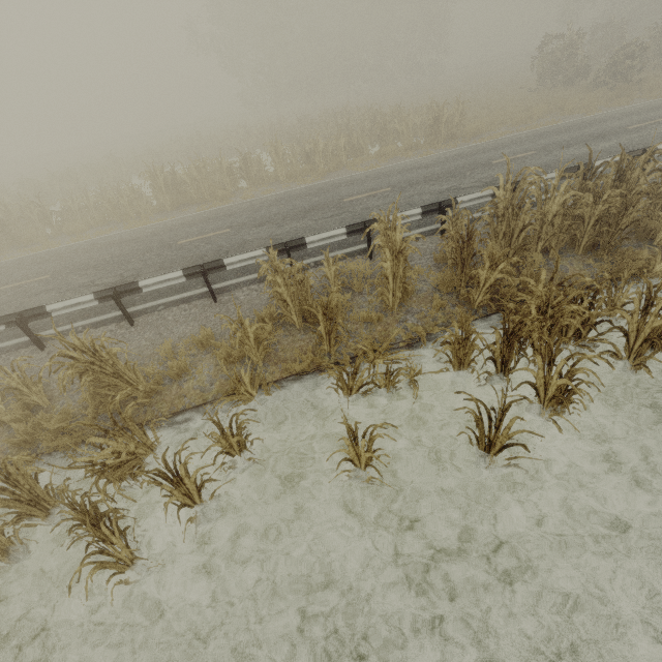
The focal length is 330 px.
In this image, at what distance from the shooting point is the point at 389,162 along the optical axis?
15.9m

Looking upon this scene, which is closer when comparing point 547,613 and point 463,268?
point 547,613

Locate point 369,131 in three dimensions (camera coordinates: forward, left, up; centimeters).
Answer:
(2183, -256, 1313)

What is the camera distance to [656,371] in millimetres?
5293

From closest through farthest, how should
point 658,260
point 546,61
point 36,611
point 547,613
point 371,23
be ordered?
point 547,613 → point 36,611 → point 658,260 → point 546,61 → point 371,23

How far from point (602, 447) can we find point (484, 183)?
355 inches

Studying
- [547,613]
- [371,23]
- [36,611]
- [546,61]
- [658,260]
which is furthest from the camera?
[371,23]

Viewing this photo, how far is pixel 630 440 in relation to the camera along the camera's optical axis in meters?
4.61

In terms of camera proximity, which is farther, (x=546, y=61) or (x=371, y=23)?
(x=371, y=23)

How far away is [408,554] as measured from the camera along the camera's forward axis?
13.4 ft

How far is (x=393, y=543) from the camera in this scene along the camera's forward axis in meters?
4.20

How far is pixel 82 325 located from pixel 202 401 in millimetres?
4557

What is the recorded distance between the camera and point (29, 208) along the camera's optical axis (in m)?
15.1

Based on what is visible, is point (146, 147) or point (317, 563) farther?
point (146, 147)

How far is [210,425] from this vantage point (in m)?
5.75

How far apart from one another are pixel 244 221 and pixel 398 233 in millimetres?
7543

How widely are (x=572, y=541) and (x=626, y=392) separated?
8.65 feet

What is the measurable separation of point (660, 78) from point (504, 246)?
25.0m

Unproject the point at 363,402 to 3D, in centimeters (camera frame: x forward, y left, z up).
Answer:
(589, -58, -128)

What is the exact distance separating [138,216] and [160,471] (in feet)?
51.2

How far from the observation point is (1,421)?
5.88 meters

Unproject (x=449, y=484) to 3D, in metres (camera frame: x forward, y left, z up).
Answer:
(4.65, -1.66, -2.16)
